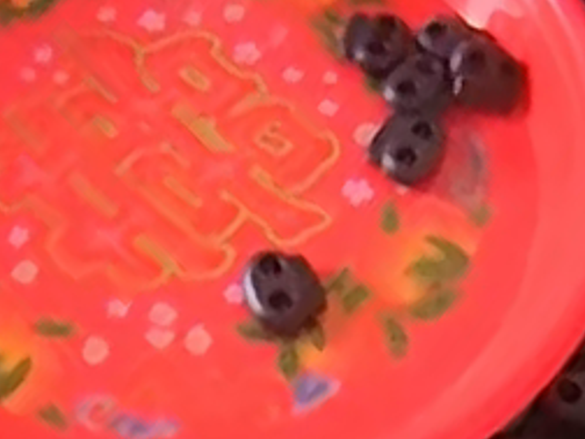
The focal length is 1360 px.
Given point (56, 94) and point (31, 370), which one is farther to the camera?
point (56, 94)

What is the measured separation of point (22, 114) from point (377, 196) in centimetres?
9.8

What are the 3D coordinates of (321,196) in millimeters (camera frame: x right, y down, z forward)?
(7, -6, 353)

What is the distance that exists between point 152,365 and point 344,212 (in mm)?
65

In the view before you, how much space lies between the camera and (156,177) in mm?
355

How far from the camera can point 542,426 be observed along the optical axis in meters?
0.318

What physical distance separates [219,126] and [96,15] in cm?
5.3

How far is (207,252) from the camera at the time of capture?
342 millimetres

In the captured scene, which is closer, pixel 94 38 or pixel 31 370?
pixel 31 370

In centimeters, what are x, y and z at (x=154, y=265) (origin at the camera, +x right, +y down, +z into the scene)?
(-3.4, 1.2, 33.9)

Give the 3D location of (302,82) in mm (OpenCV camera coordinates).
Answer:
(3, -38, 376)

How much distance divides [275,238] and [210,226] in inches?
0.66

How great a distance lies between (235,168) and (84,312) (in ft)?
0.188

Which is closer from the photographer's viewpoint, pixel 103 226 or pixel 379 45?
pixel 103 226

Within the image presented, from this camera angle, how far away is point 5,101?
0.367 m

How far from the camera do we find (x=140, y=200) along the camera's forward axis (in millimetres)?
350

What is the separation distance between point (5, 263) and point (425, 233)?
0.349 feet

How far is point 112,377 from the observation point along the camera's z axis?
322 millimetres

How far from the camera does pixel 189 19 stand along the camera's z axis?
1.269 feet

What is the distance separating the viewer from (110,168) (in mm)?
356

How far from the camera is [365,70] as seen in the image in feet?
1.239
